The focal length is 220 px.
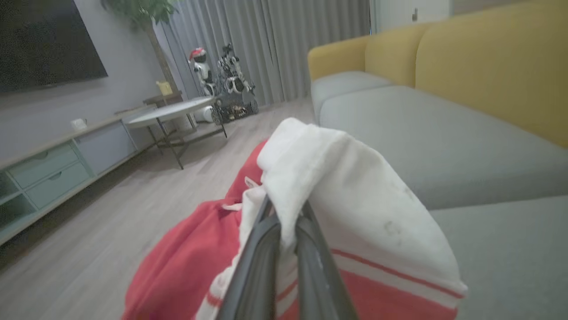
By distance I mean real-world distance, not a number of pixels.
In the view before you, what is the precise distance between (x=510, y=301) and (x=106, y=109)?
289.4 cm

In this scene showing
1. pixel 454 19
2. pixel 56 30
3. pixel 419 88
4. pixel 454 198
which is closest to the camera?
pixel 454 198

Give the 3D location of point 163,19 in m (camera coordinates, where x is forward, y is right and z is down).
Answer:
(2.493, -1.437, -1.779)

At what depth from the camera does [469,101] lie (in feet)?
2.853

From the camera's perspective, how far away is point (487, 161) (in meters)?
0.491

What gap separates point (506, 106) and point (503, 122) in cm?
7.7

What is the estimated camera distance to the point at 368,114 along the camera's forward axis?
0.908m

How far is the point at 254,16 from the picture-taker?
3.055 m

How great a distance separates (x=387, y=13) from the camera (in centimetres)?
232.1

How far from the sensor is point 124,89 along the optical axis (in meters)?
2.383

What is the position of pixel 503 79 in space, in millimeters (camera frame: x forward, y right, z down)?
(688, 733, -303)

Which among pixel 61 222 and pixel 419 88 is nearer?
pixel 419 88

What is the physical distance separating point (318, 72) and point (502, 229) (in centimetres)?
259.9

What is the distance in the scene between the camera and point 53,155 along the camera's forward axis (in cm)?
136.2

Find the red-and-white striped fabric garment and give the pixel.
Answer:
(354, 214)

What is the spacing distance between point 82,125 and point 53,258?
1.076 meters

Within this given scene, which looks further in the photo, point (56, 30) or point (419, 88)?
point (56, 30)

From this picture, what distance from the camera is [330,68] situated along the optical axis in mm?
2523
